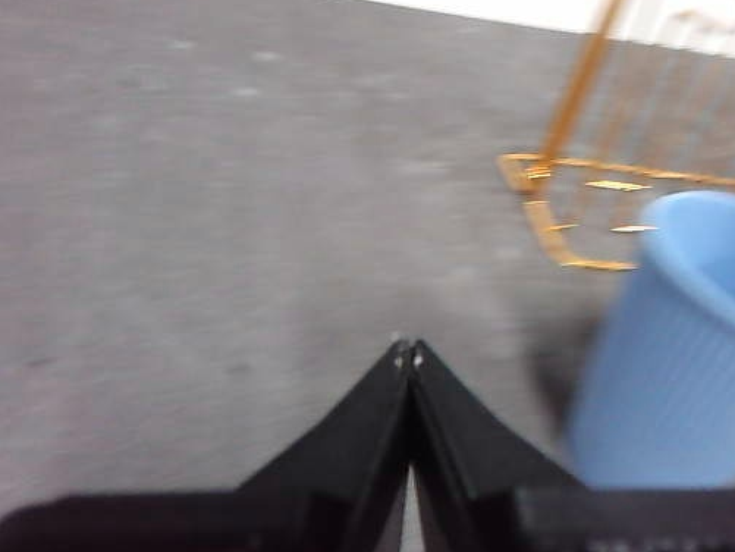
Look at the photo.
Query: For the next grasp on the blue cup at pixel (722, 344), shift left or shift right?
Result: Right
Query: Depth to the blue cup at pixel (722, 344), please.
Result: 199 millimeters
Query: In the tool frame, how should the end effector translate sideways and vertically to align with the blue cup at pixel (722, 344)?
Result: Right by 93 millimeters and down by 30 millimeters
